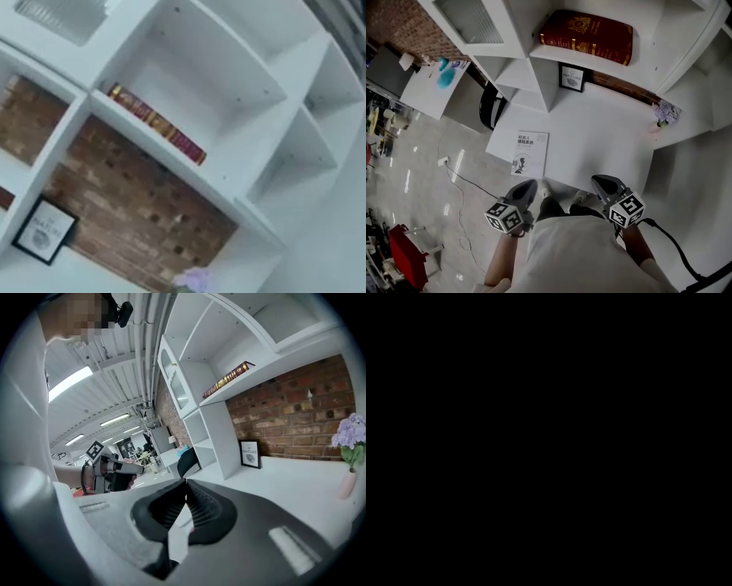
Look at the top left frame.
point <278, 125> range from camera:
57.8 cm.
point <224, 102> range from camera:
80.8 cm.
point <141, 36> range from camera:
57.8 cm.
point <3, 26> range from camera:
33.1 cm.
